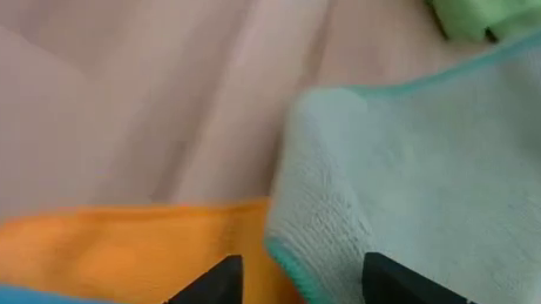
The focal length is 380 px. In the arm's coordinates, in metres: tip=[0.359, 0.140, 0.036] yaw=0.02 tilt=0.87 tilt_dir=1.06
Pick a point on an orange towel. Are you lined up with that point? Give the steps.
Orange towel: at (124, 255)
Spot straight below the gripper: (298, 269)
Error right in the image ≈ -0.041 m
Error up in the image ≈ 0.008 m
Image right, in the arm's axes = (cos(yaw), sin(yaw)) = (cos(0.02), sin(0.02)) = (1.000, 0.020)
Image up, in the arm's axes = (-sin(yaw), cos(yaw)) = (-0.020, 1.000)
Move = error right × image right + error up × image up = -0.041 × (1.000, 0.020) + 0.008 × (-0.020, 1.000) = (-0.041, 0.007) m
Target = tip + move = (0.359, 0.140) + (-0.041, 0.007) = (0.318, 0.147) m
Length of the move = √((-0.041)² + 0.007²) = 0.042 m
Lined up (within 0.02 m)? 0.042 ≥ 0.02, so no
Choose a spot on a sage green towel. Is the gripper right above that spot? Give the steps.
Sage green towel: at (293, 242)
Spot straight below the gripper: (298, 269)
Error right in the image ≈ 0.000 m
Error up in the image ≈ 0.009 m
Image right, in the arm's axes = (cos(yaw), sin(yaw)) = (cos(0.02), sin(0.02)) = (1.000, 0.020)
Image up, in the arm's axes = (-sin(yaw), cos(yaw)) = (-0.020, 1.000)
Move = error right × image right + error up × image up = 0.000 × (1.000, 0.020) + 0.009 × (-0.020, 1.000) = (0.000, 0.009) m
Target = tip + move = (0.359, 0.140) + (0.000, 0.009) = (0.359, 0.149) m
Length of the move = √(0.000² + 0.009²) = 0.009 m
Lined up (within 0.02 m)? 0.009 < 0.02, so yes
